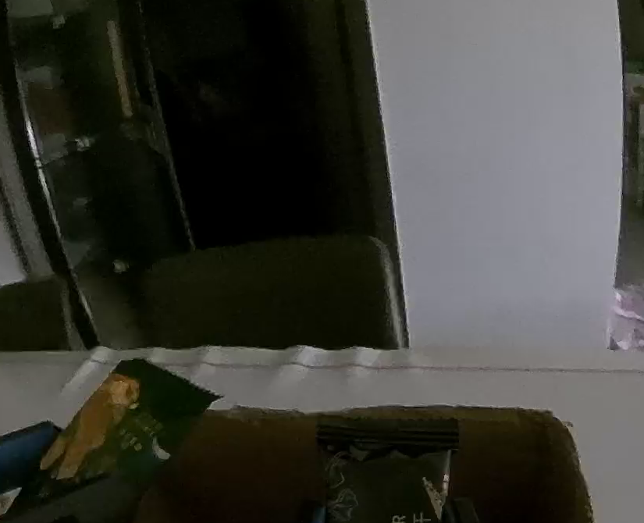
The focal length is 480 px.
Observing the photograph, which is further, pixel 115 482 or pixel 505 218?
pixel 505 218

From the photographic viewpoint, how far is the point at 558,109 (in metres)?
1.02

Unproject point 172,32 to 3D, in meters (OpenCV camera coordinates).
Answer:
(-0.478, -0.747, 1.359)

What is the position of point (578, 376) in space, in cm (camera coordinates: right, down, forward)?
(25.0, 10.3, 41.2)

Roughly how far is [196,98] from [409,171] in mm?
722

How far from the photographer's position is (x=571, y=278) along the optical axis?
1.18m

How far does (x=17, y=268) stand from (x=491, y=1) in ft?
6.40

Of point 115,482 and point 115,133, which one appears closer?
point 115,482

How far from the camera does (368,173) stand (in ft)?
4.04

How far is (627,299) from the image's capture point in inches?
55.67

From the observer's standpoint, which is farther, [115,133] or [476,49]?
[115,133]

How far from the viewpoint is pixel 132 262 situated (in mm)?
1763

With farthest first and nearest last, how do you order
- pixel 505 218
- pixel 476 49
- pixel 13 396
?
pixel 505 218 > pixel 476 49 > pixel 13 396

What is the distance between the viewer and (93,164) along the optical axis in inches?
64.37

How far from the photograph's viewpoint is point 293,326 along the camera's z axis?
0.59 meters

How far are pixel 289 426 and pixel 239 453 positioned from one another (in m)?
0.04

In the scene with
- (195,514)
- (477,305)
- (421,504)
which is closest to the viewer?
(421,504)

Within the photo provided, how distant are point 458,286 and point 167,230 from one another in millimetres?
1002

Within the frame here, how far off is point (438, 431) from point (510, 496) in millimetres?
121

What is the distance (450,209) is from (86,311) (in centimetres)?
153.7

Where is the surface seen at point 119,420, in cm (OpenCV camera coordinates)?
(-6.3, 4.4, 13.2)

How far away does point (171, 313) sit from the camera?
650 mm

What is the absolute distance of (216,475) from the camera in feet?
0.79
